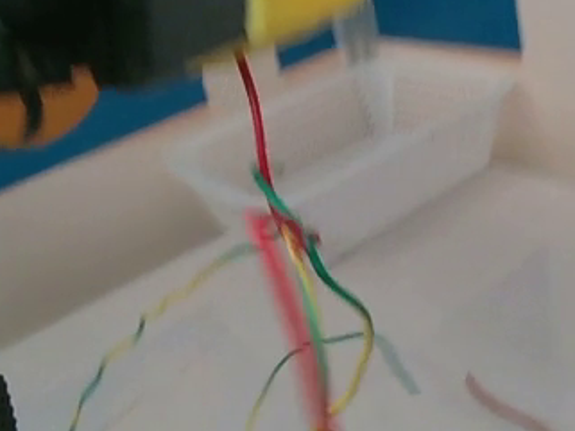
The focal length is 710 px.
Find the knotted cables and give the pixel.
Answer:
[310, 342]

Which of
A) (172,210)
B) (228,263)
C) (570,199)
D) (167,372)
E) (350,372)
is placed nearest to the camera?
(350,372)

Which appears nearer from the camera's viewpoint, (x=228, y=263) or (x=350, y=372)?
(x=350, y=372)

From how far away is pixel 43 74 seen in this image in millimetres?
205

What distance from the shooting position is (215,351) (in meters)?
0.638

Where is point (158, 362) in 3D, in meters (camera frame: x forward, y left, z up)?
(0.645, 0.113, -0.129)

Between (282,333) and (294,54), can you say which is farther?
(294,54)

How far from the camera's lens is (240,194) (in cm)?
65.6

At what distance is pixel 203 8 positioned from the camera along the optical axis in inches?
7.82

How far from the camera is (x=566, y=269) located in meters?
0.604

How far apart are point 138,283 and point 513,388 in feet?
1.406

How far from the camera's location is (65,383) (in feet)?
2.152

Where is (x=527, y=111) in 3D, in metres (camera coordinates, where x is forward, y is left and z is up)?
(0.774, -0.272, 0.117)

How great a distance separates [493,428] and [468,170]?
1.205 feet

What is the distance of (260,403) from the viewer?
0.561 m

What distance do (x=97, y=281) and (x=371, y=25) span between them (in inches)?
18.95

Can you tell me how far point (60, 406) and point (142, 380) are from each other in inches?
2.82

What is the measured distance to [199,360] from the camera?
0.631 m
